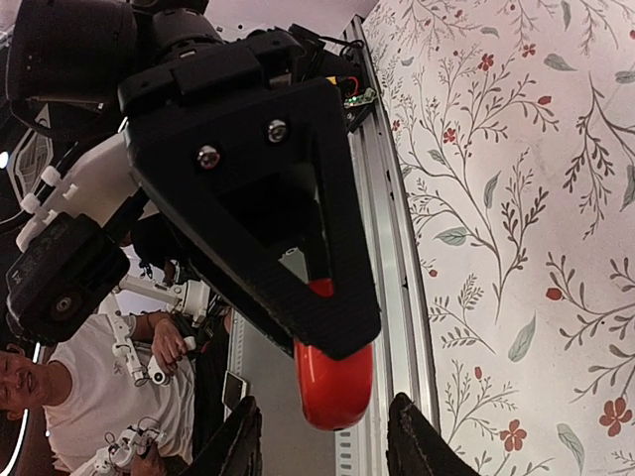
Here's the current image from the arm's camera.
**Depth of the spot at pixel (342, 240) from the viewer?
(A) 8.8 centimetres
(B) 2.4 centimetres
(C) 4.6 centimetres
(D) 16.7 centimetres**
A

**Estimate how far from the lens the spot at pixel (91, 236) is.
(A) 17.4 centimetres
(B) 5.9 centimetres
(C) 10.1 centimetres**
C

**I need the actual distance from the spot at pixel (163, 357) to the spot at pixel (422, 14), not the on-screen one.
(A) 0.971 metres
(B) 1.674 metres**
A

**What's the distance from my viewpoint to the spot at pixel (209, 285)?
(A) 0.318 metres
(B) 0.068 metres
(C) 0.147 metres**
C

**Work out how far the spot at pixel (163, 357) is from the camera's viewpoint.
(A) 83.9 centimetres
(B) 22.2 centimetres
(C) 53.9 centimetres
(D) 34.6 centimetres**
A

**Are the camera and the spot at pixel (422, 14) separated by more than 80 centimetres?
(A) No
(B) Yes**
A

